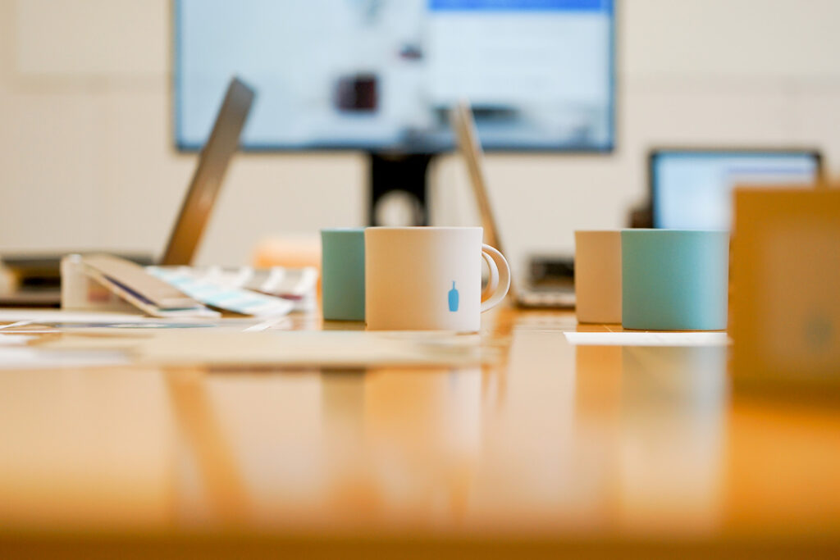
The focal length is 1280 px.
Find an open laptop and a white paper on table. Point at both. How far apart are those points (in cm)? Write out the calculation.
Open laptop: pixel (489, 216), depth ≈ 141.6 cm
White paper on table: pixel (648, 338), depth ≈ 97.2 cm
Gap across the image ≈ 15.0 cm
Depth gap = 141.6 − 97.2 = 44.4 cm
Total distance = √(gap across the image² + depth gap²) = √(15.0² + 44.4²) = 46.9 cm
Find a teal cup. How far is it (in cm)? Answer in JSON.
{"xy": [674, 280], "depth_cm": 102.2}
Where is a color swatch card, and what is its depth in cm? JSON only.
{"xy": [221, 293], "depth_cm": 123.4}
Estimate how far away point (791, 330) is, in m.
0.750
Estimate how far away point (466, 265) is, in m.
0.978
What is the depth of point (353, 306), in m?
1.139
